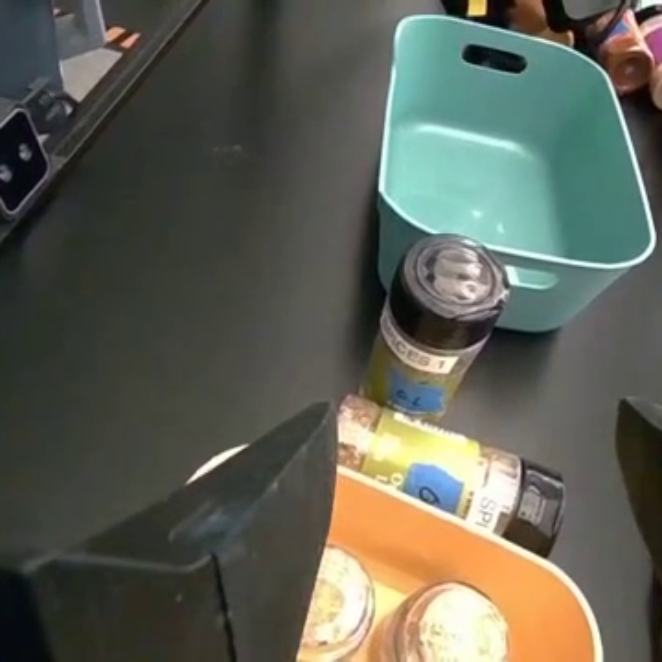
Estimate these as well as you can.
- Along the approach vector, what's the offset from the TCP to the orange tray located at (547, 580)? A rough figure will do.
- 8 cm in the pointing direction.
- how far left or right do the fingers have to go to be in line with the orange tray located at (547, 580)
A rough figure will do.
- Something like 4 cm to the right.
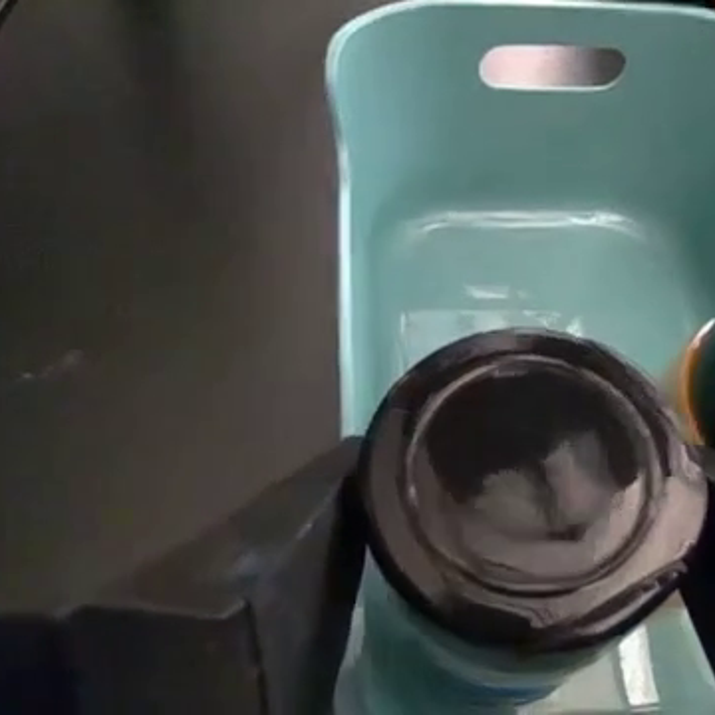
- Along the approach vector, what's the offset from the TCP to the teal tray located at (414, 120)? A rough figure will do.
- 13 cm in the pointing direction.
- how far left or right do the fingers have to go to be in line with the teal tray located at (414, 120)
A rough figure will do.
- Something like 2 cm to the left.
